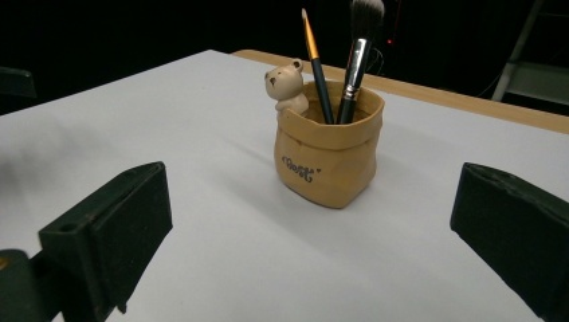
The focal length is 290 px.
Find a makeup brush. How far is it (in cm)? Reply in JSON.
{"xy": [364, 15], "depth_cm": 21.4}
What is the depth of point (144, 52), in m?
1.117
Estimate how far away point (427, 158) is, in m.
0.275
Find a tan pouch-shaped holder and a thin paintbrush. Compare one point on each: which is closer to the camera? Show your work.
Tan pouch-shaped holder: pixel (325, 153), depth ≈ 19.9 cm
Thin paintbrush: pixel (310, 43), depth ≈ 23.8 cm
Compare the depths: 19.9 < 23.8
Answer: tan pouch-shaped holder
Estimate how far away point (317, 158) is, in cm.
20.4
